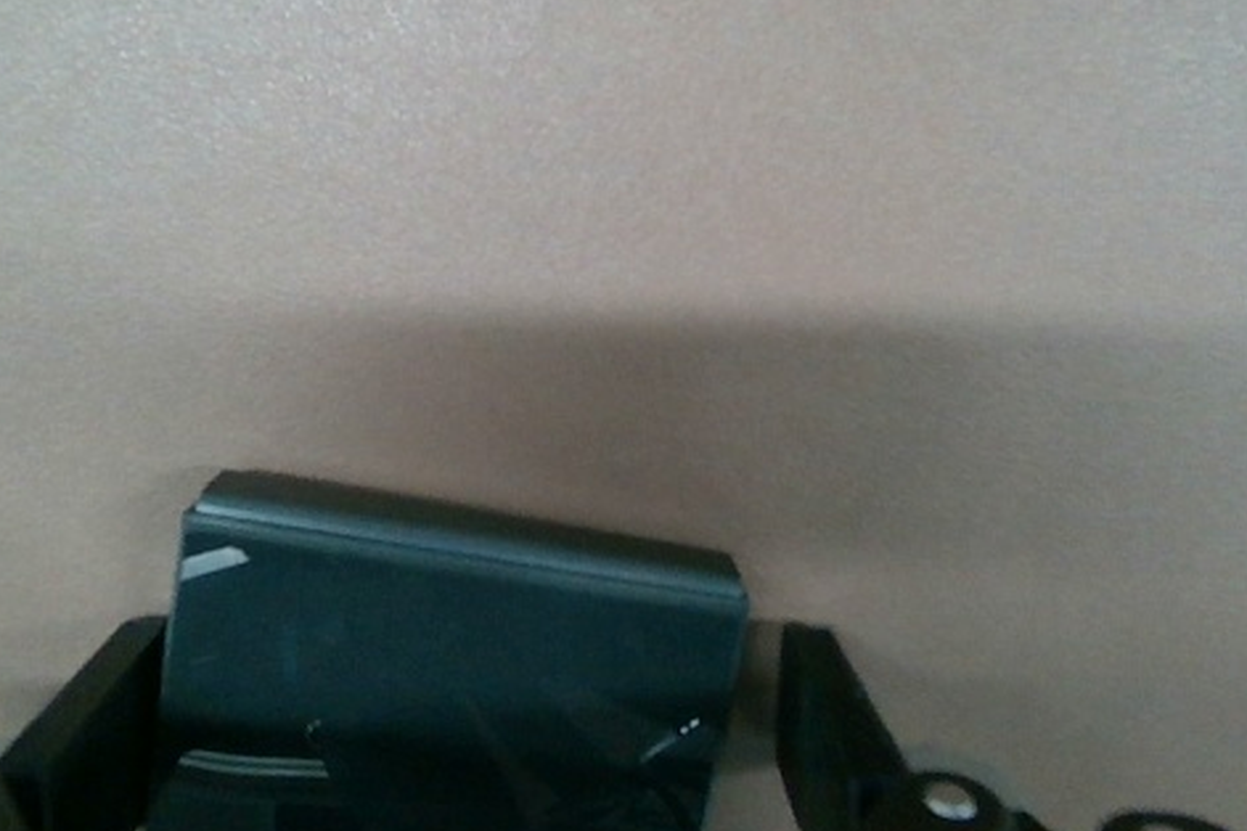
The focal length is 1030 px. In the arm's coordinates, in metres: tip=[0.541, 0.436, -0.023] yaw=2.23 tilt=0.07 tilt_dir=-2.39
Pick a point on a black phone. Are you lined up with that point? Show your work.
Black phone: at (448, 697)
Spot straight below the gripper: (489, 652)
Gap right in the image: about -0.003 m
Gap up in the image: about 0.010 m (measured parallel to the ground, though from here the point appears below the landing spot)
Image right, in the arm's axes = (cos(yaw), sin(yaw)) = (cos(2.23), sin(2.23)) = (-0.612, 0.790)
Image up, in the arm's axes = (-sin(yaw), cos(yaw)) = (-0.790, -0.612)
Move = gap right * image right + gap up * image up = -0.003 * (-0.612, 0.790) + 0.010 * (-0.790, -0.612) = (-0.006, -0.008) m
Goal = tip + move = (0.541, 0.436) + (-0.006, -0.008) = (0.535, 0.428) m
Length of the move = sqrt((-0.006)^2 + (-0.008)^2) = 0.010 m
Lined up (within 0.02 m)? 0.010 < 0.02, so yes
